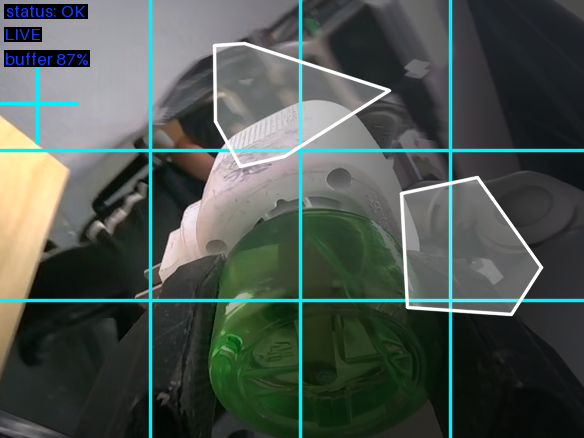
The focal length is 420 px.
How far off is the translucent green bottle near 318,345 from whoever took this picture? around 74 mm
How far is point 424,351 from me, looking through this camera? around 73 mm
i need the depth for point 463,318 around 70 mm
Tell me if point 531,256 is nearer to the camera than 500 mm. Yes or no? yes
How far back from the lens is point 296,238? around 84 mm
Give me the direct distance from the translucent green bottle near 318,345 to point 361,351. around 8 mm
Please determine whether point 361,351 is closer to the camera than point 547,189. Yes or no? yes
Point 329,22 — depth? around 204 mm
